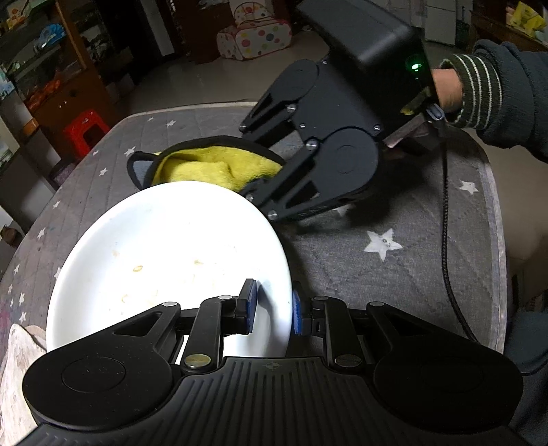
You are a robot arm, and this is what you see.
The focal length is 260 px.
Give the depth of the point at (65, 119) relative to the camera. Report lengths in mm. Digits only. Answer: 1434
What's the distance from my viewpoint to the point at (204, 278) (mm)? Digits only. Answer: 183
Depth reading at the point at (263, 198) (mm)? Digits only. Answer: 178
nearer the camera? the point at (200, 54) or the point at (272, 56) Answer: point at (272, 56)
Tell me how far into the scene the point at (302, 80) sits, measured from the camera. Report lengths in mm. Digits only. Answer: 168
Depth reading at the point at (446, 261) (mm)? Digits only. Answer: 158
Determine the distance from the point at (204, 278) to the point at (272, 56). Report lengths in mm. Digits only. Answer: 3182
